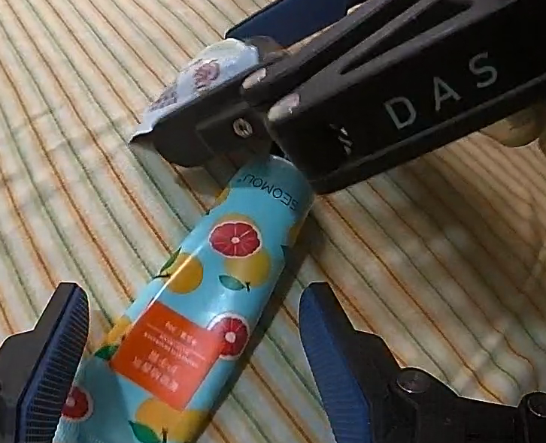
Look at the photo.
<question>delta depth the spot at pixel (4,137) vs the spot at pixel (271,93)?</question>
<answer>0.054 m</answer>
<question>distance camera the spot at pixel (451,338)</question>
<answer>0.139 m</answer>
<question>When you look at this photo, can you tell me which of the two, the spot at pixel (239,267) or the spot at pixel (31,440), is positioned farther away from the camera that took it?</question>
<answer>the spot at pixel (239,267)</answer>
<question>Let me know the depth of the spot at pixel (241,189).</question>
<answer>0.130 m</answer>
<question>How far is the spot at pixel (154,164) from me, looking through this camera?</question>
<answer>0.153 m</answer>
